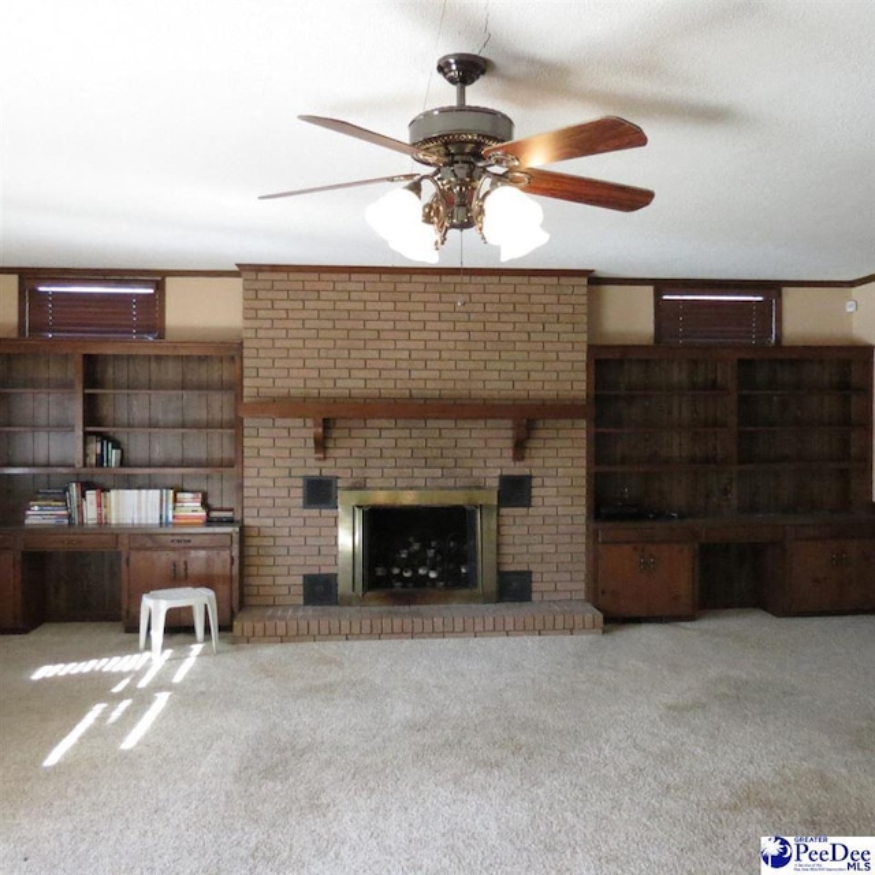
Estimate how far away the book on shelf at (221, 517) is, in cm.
517.0
